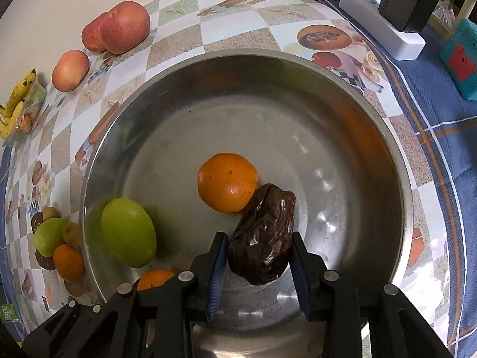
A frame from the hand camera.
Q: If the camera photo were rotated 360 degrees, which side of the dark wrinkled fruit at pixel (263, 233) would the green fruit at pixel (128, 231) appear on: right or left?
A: Left
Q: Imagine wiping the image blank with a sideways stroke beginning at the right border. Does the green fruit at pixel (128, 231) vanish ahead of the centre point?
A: No
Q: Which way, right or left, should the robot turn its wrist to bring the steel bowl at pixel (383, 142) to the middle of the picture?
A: Right
